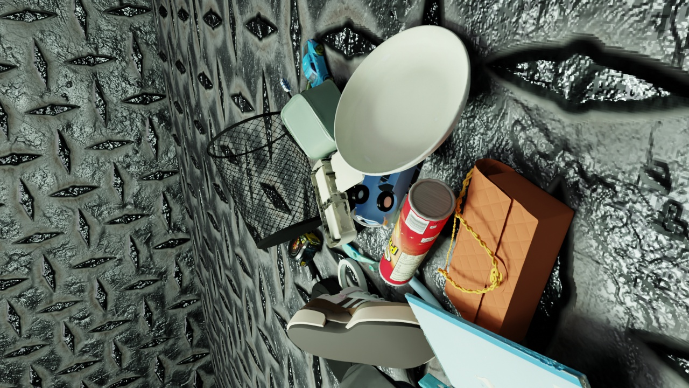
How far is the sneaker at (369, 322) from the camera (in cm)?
77.1
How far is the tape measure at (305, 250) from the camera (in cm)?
102.1
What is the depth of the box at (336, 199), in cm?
80.5
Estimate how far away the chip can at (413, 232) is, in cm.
60.6
